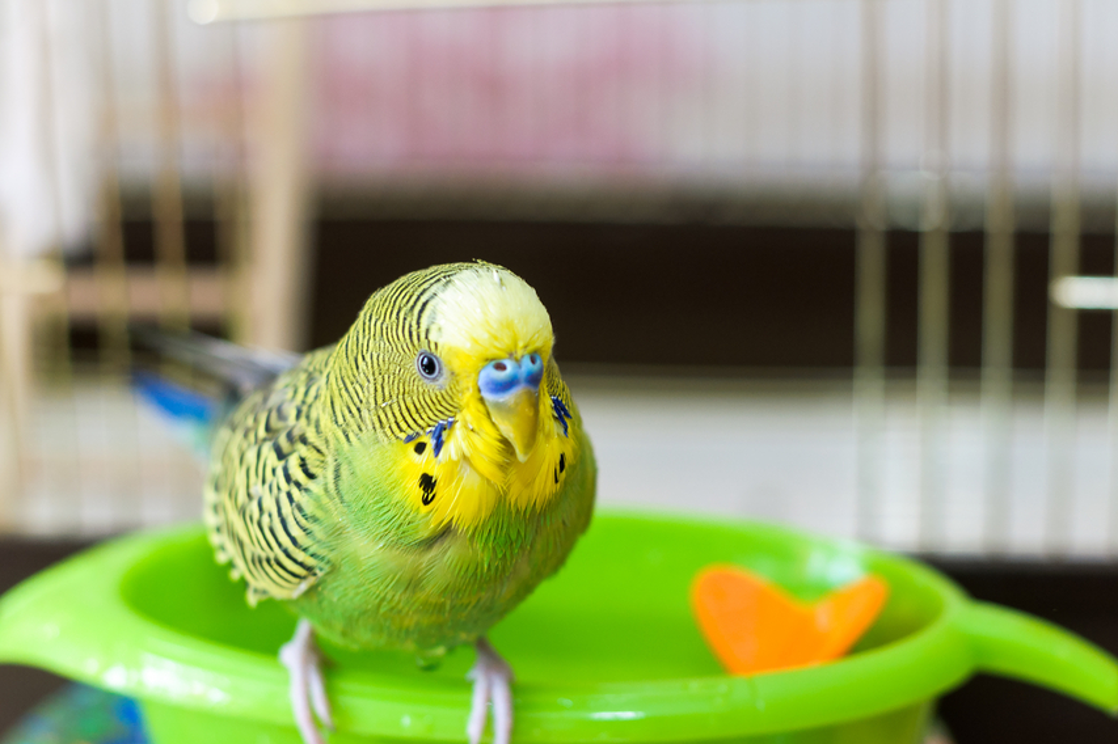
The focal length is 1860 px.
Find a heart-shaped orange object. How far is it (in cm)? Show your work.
Pixel: (779, 620)
Edge pixels: (696, 617), (872, 622)
Size in the image = sqrt((872 - 696)^2 + (622 - 617)^2) = 176 px
True size: about 3.8 cm
Depth = focal length * true size / size in the image = 1860 * 3.8 / 176 = 40.2 cm
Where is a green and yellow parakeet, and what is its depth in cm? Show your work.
Pixel: (409, 482)
Edge pixels: (303, 738), (503, 270)
Size in the image = sqrt((503 - 303)^2 + (738 - 270)^2) = 509 px
True size: about 8.0 cm
Depth = focal length * true size / size in the image = 1860 * 8.0 / 509 = 29.2 cm
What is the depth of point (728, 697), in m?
0.32
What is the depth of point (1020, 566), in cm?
45.2
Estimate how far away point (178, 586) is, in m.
0.41
